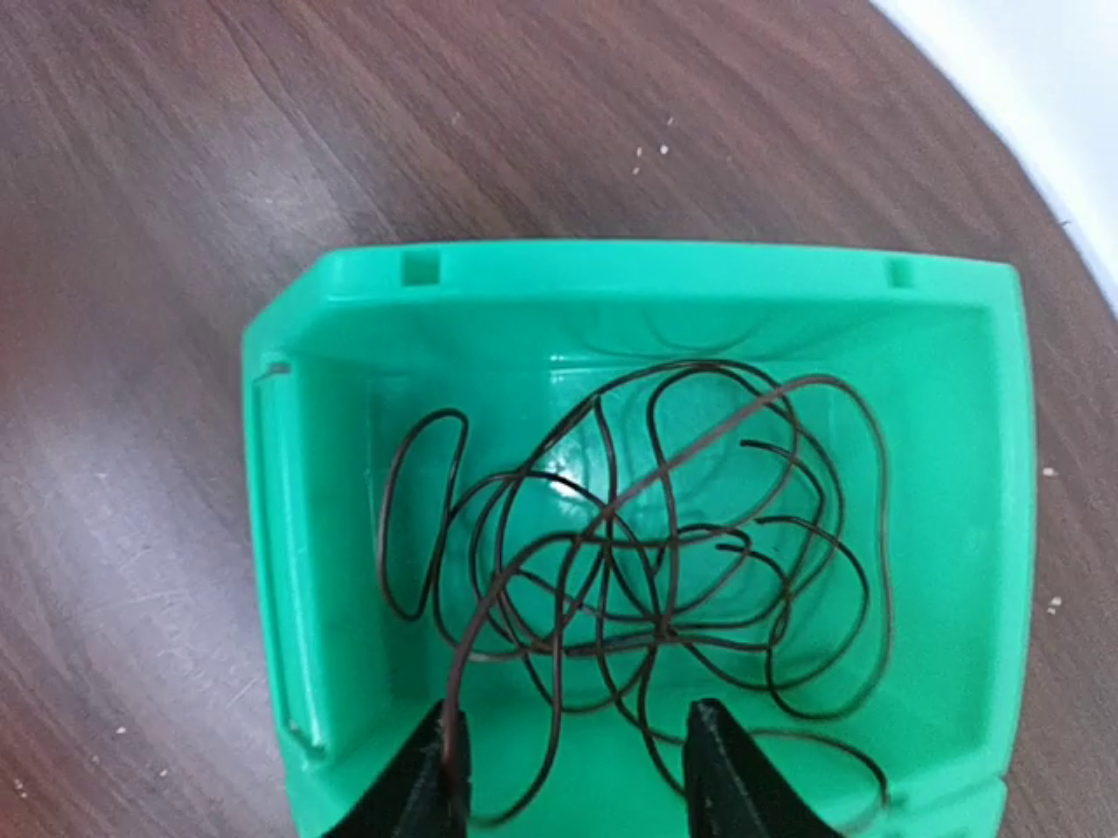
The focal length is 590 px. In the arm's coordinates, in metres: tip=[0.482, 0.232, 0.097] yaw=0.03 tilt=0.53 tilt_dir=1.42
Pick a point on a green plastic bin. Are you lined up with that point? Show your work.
Green plastic bin: at (952, 332)
Where the gripper would land: (551, 630)
Error right in the image: about 0.088 m
Error up in the image: about 0.072 m
Image right, in the arm's axes = (cos(yaw), sin(yaw)) = (cos(0.03), sin(0.03)) = (1.000, 0.030)
Image up, in the arm's axes = (-sin(yaw), cos(yaw)) = (-0.030, 1.000)
Move = error right * image right + error up * image up = 0.088 * (1.000, 0.030) + 0.072 * (-0.030, 1.000) = (0.086, 0.075) m
Goal = tip + move = (0.482, 0.232) + (0.086, 0.075) = (0.568, 0.307) m
Length of the move = sqrt(0.086^2 + 0.075^2) = 0.114 m
Lined up (within 0.02 m)? 0.114 >= 0.02, so no
